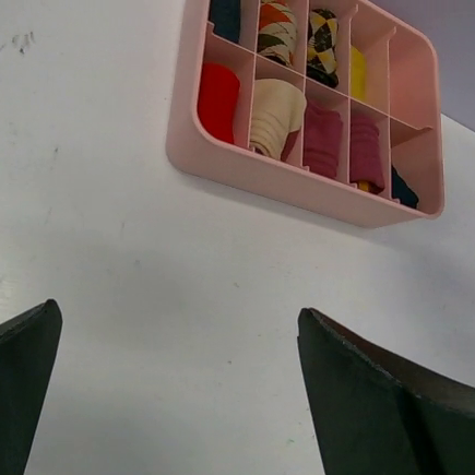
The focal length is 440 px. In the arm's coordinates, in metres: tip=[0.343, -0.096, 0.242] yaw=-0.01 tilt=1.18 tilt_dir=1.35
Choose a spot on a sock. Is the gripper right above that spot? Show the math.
Sock: pixel (277, 35)
Going straight down, the gripper lands at: (59, 350)
Offset right in the image: about 0.171 m
Offset up in the image: about 0.314 m
Image right, in the arm's axes = (cos(yaw), sin(yaw)) = (cos(-0.01), sin(-0.01)) = (1.000, -0.010)
Image up, in the arm's axes = (-sin(yaw), cos(yaw)) = (0.010, 1.000)
Move = offset right * image right + offset up * image up = 0.171 * (1.000, -0.010) + 0.314 * (0.010, 1.000) = (0.174, 0.312) m
Target = tip + move = (0.343, -0.096) + (0.174, 0.312) = (0.517, 0.216) m
Length of the move = sqrt(0.174^2 + 0.312^2) = 0.357 m
Lined up (within 0.02 m)? 0.357 >= 0.02, so no
